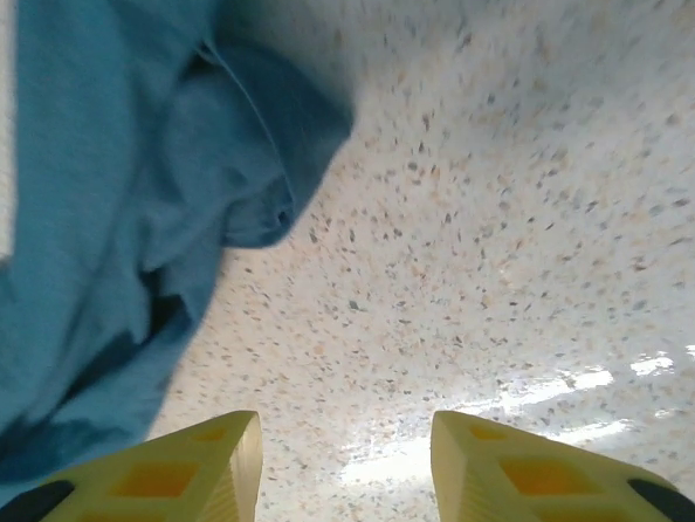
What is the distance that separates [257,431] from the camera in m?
0.091

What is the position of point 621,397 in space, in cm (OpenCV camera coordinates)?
(9.4, 4.7, 15.8)

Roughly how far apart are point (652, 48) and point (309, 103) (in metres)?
0.103

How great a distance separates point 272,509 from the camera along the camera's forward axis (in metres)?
0.226

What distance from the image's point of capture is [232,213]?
0.584ft

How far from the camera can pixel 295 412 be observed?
20.6cm

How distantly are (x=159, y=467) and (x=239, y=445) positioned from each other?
0.013 meters

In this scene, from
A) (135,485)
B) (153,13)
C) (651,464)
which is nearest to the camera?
(135,485)

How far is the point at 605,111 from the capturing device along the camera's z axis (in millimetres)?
139

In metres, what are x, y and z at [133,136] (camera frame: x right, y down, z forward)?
(-0.071, -0.042, 0.151)

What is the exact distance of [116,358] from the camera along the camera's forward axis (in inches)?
8.21

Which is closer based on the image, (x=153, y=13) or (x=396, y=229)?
(x=153, y=13)

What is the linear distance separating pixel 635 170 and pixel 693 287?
4.1 centimetres

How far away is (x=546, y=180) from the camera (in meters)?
0.149

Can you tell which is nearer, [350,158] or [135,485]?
[135,485]

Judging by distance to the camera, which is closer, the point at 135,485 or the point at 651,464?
the point at 135,485

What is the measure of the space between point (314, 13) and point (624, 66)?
0.100m

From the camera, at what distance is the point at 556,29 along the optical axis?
0.138 meters

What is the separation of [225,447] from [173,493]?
0.033 feet

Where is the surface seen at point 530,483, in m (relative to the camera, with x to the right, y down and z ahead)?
(0.029, 0.035, 0.072)

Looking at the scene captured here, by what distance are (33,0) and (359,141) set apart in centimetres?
10.9

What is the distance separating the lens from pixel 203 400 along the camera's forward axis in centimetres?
22.3

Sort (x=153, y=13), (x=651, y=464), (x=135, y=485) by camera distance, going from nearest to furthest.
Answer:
1. (x=135, y=485)
2. (x=153, y=13)
3. (x=651, y=464)
